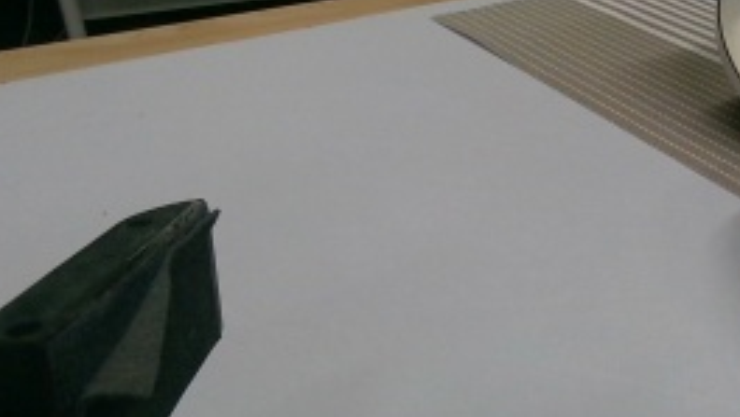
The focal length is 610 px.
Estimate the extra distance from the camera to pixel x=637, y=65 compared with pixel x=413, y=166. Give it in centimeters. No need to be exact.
roughly 11 cm
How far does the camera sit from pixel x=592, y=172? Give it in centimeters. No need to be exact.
roughly 32 cm
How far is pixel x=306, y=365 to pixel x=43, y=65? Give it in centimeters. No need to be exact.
roughly 33 cm
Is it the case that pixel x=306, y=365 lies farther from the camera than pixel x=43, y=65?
no
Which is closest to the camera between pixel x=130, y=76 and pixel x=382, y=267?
pixel x=382, y=267
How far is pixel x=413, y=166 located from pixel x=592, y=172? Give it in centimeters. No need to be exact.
roughly 10 cm
